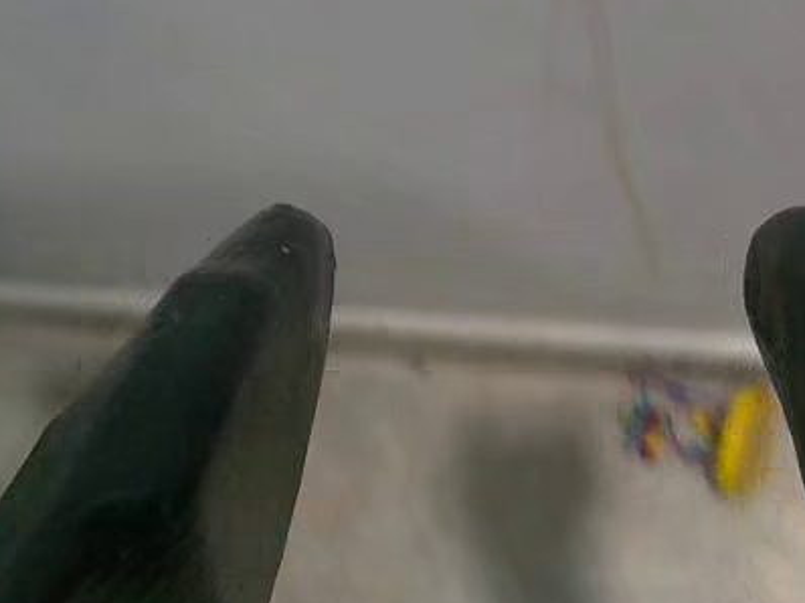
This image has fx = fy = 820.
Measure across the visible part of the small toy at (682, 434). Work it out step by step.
Physical size ≈ 12.7 cm
Opposite edges: (622, 428), (767, 443)
Apparent size = √((767 − 622)² + (443 − 428)²) = 146 px
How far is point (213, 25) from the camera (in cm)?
37.7
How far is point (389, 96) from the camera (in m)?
0.408
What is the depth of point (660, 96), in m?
0.375
